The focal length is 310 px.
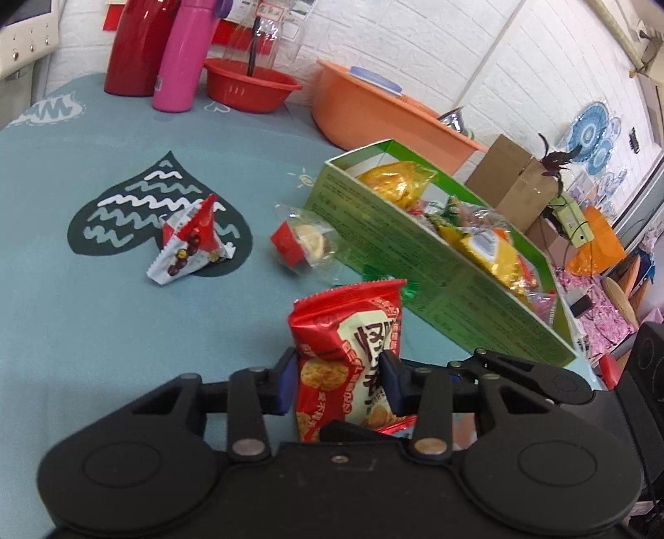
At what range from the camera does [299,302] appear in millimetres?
127

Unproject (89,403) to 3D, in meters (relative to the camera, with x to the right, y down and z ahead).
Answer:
(-0.122, 0.058, 0.104)

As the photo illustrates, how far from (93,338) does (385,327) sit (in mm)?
156

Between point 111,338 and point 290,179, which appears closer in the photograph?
point 111,338

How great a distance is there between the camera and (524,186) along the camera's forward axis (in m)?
0.76

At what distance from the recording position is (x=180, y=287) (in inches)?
6.93

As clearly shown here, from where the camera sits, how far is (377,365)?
0.13 meters

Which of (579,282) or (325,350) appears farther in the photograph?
(579,282)

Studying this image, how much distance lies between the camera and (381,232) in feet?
0.77

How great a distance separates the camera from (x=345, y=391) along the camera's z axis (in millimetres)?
128

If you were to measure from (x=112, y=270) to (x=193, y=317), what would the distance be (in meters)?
0.07

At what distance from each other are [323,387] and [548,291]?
32.7cm

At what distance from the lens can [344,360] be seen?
12.9 centimetres

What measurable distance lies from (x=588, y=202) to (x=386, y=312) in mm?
1702

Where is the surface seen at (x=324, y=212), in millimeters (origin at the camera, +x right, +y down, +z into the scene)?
(-13, -58, 245)

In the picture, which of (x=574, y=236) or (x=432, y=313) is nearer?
(x=432, y=313)

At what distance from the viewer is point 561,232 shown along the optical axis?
0.89 metres

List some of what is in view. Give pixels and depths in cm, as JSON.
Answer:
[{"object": "wrapped sweet", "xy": [305, 245], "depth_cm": 20.0}, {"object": "box", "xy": [436, 270], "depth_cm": 23.0}, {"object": "packet", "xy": [347, 353], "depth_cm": 12.8}, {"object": "pouch", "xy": [189, 245], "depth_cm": 16.4}, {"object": "table", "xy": [83, 331], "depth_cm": 12.4}]
